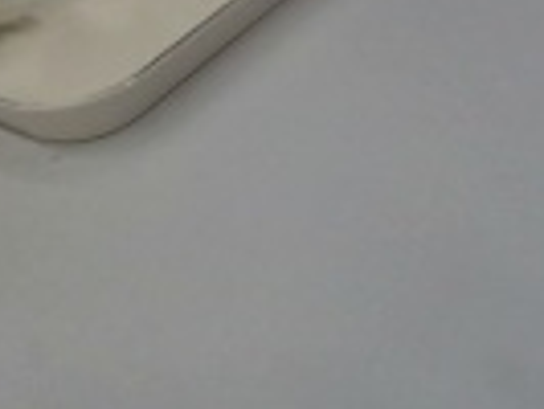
| sensor-to-spot at (284,149) distance | 25.5 cm |
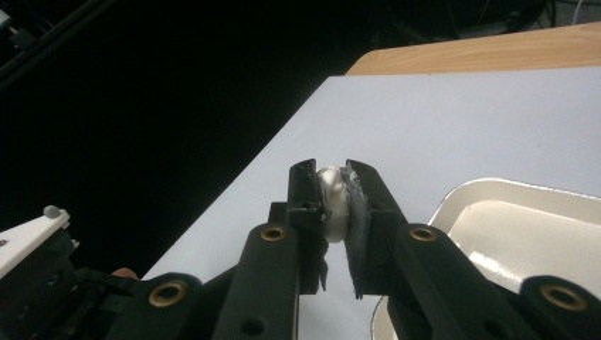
| sensor-to-spot at (342,204) distance | 9.5 cm |
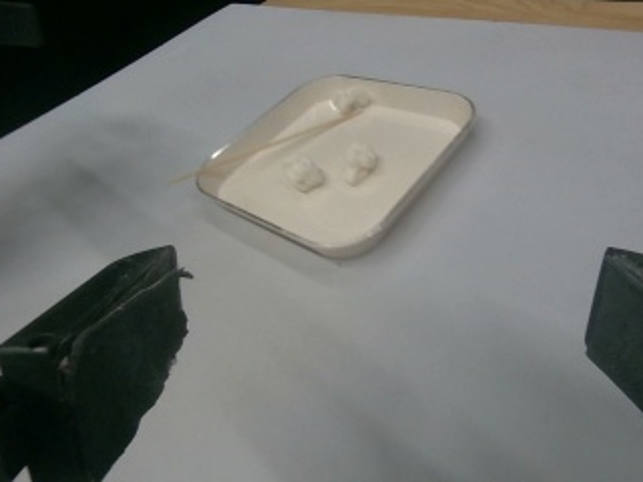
| sensor-to-spot at (360,442) distance | 17.1 cm |
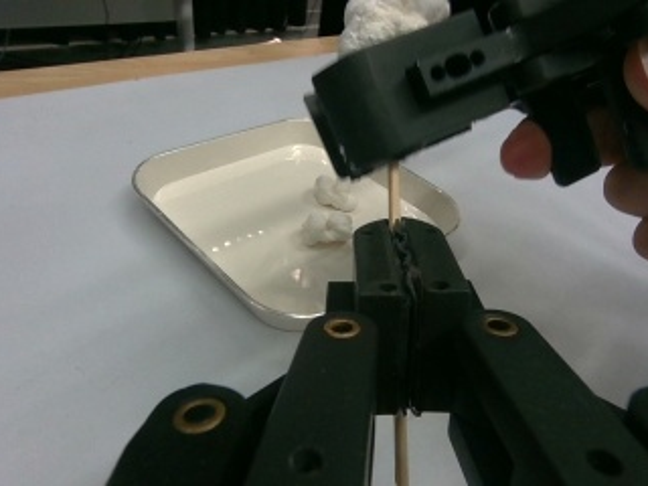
| sensor-to-spot at (369,146) distance | 9.7 cm |
